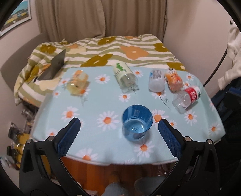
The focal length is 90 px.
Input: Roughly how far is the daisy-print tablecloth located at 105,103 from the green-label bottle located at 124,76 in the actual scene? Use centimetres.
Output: 11.0cm.
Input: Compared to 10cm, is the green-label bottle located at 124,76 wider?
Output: No.
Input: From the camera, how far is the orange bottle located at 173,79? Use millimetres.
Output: 303mm.
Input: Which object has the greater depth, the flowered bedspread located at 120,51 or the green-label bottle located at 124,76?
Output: The flowered bedspread.
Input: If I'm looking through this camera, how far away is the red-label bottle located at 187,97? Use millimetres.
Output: 248mm.
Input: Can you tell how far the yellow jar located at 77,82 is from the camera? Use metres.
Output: 0.299m.
